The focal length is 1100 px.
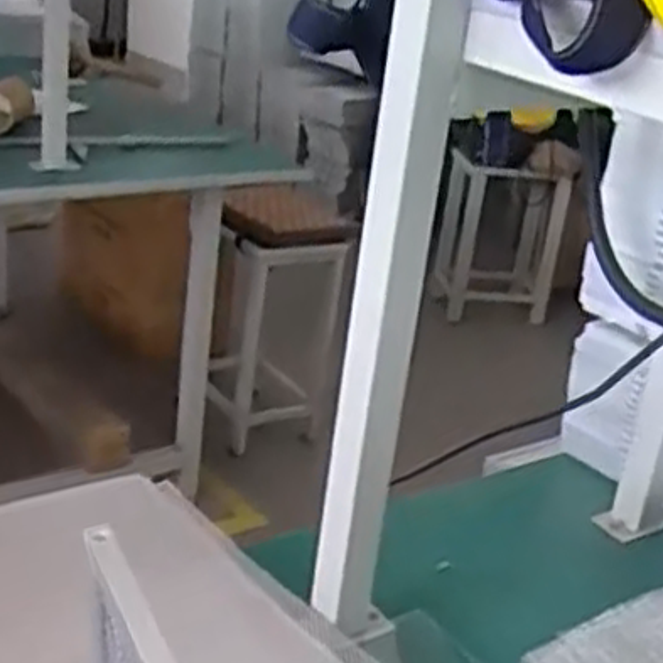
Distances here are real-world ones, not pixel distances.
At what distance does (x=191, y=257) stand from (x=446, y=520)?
1242 mm

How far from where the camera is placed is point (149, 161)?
74.99 inches

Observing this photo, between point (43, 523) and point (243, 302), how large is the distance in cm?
150.3

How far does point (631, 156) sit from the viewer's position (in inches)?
37.29

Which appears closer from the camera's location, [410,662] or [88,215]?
[410,662]

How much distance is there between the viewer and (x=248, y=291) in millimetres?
2262

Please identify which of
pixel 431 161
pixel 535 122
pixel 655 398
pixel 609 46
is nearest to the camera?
pixel 609 46

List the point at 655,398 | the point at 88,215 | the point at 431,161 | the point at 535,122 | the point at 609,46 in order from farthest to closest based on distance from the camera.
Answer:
1. the point at 535,122
2. the point at 88,215
3. the point at 655,398
4. the point at 431,161
5. the point at 609,46

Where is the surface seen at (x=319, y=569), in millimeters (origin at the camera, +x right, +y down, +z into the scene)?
(-8, 166, 765)

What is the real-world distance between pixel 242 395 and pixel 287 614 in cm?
165.4

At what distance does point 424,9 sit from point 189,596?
44.3 cm

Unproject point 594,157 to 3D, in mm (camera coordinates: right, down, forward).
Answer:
(228, -151, 951)

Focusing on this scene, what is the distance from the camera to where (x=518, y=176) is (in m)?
2.78

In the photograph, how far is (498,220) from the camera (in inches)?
113.55

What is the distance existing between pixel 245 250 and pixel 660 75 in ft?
5.62

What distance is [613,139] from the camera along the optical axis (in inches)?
37.56

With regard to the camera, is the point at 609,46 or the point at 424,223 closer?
the point at 609,46

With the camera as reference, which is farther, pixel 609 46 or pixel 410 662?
pixel 410 662

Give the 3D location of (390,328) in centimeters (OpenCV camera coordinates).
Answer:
(3.7, -0.2, 68.6)

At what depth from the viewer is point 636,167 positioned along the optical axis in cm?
93.9

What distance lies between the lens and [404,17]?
0.61 metres

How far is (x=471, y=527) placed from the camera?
3.199 ft

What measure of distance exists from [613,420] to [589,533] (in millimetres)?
103
